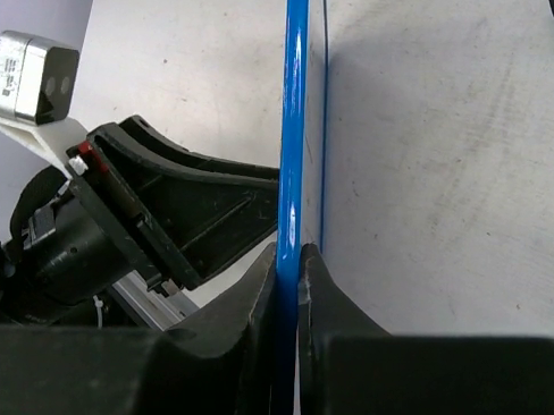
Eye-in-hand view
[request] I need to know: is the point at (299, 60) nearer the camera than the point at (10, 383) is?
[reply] no
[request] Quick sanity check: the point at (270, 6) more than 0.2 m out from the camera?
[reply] yes
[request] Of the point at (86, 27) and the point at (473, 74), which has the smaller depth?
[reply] the point at (473, 74)
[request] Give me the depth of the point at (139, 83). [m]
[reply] 0.542 m
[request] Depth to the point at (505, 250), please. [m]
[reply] 0.228 m
